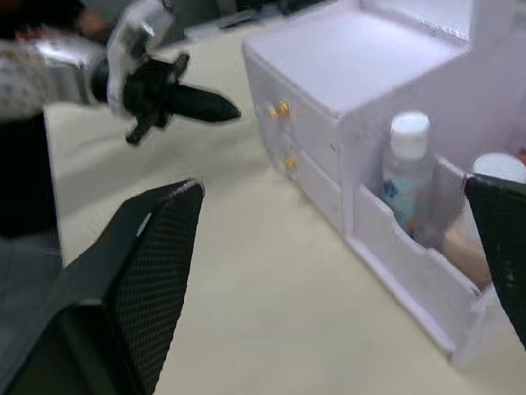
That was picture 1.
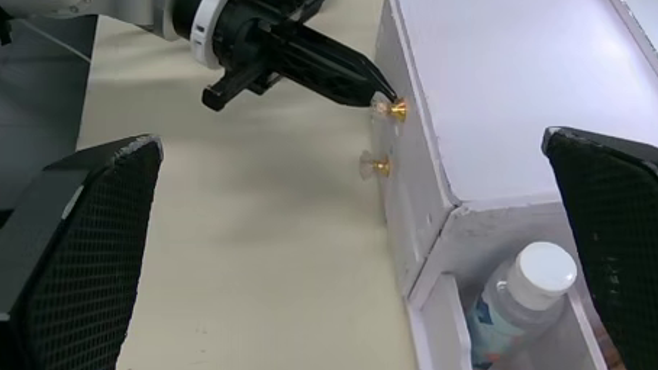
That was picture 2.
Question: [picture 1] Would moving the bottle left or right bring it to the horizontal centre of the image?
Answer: left

